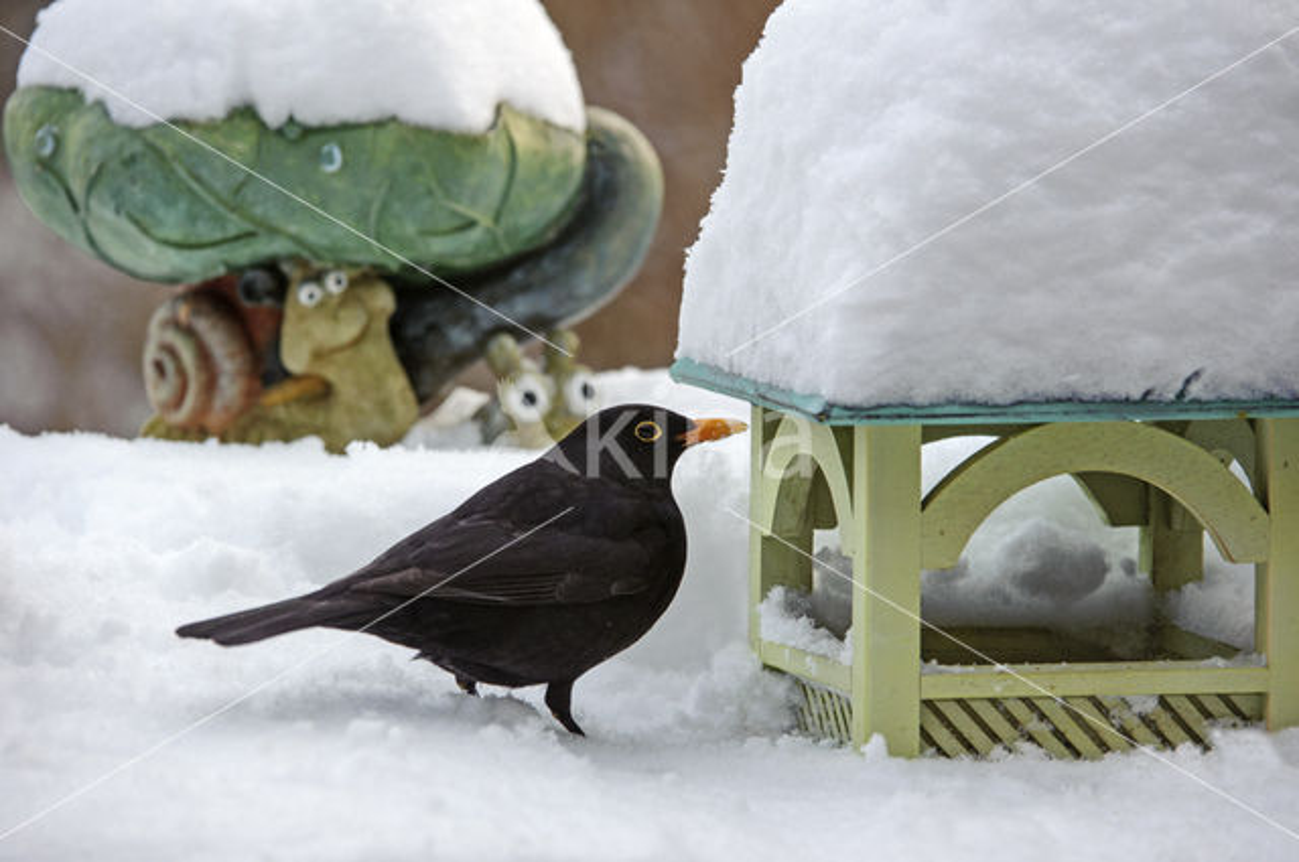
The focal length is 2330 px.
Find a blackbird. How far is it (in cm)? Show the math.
Location: (522, 566)
Edges: (181, 635), (741, 428)
Size in the image = √((741 − 181)² + (635 − 428)²) = 597 px
Actual size ≈ 23.0 cm
Depth = focal length × actual size ÷ size in the image = 2330 × 23.0 ÷ 597 = 89.8 cm
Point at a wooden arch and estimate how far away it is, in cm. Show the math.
Location: (1092, 455)
Edges: (926, 495), (1243, 487)
Size in the image = √((1243 − 926)² + (495 − 487)²) = 317 px
Actual size ≈ 12.2 cm
Depth = focal length × actual size ÷ size in the image = 2330 × 12.2 ÷ 317 = 89.7 cm
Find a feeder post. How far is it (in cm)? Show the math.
Location: (887, 587)
Edges: (883, 424), (892, 753)
Size in the image = √((892 − 883)² + (753 − 424)²) = 329 px
Actual size ≈ 12.5 cm
Depth = focal length × actual size ÷ size in the image = 2330 × 12.5 ÷ 329 = 88.5 cm
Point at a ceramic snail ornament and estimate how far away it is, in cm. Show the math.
Location: (536, 392)
Edges: (484, 441), (579, 345)
Size in the image = √((579 − 484)² + (441 − 345)²) = 135 px
Actual size ≈ 8.3 cm
Depth = focal length × actual size ÷ size in the image = 2330 × 8.3 ÷ 135 = 143.3 cm
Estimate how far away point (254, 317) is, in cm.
140.4
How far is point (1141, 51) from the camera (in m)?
0.859
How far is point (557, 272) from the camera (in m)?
1.441
